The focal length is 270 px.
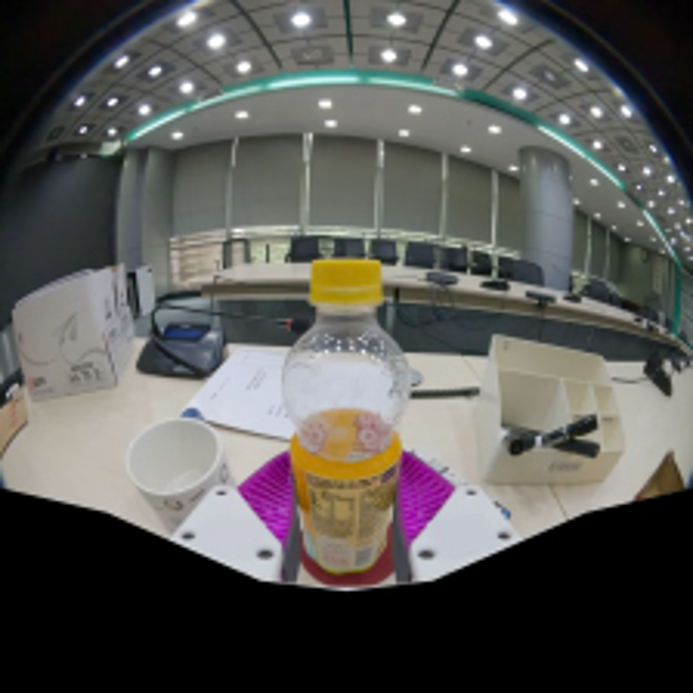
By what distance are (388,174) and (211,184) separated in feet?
10.974

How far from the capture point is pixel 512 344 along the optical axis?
1.096 feet

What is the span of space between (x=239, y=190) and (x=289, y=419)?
5.115 meters

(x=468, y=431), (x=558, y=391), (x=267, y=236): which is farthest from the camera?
(x=267, y=236)

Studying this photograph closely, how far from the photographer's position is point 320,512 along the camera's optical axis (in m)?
0.106

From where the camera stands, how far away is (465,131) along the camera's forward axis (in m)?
2.912

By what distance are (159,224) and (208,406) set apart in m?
5.148

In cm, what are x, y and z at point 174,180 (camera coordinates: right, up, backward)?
(-338.1, 323.6, -369.5)

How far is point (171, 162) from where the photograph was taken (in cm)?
336.6

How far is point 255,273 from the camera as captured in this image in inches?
67.33

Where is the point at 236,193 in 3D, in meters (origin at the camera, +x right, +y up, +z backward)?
(-2.024, 2.799, -4.090)

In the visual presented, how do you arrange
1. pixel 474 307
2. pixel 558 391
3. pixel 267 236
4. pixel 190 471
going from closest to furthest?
pixel 190 471 < pixel 558 391 < pixel 474 307 < pixel 267 236

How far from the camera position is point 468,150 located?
3.685 metres

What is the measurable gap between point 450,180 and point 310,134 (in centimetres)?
289.3

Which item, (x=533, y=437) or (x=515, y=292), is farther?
(x=515, y=292)

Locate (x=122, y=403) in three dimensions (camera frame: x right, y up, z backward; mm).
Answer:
(-383, -99, -328)

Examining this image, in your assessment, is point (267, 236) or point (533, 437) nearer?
point (533, 437)

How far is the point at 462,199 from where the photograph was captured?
4638 mm

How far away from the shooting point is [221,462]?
180 millimetres

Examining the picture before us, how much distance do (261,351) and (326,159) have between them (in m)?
4.950

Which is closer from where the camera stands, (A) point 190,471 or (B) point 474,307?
(A) point 190,471

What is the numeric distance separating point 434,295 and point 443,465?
1.385 metres

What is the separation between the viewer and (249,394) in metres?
0.383
